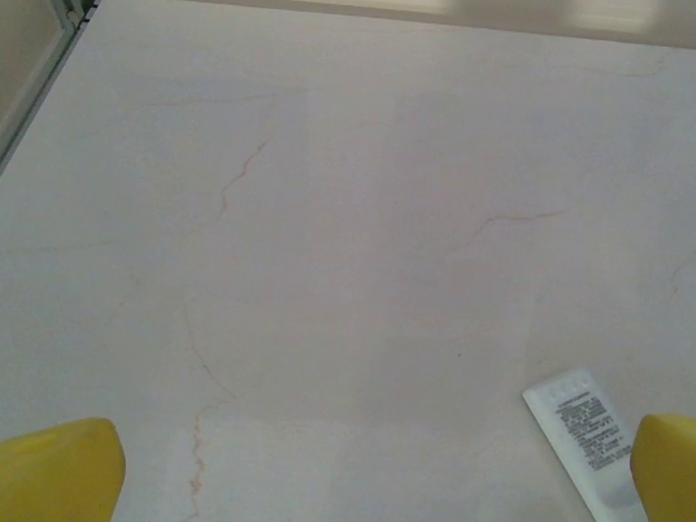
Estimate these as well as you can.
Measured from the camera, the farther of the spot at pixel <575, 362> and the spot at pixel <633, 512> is the spot at pixel <575, 362>.
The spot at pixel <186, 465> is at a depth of 0.304 meters.
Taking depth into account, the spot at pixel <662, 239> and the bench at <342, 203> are 0.272 meters apart.
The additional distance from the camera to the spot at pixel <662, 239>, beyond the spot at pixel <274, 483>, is 0.116 meters.
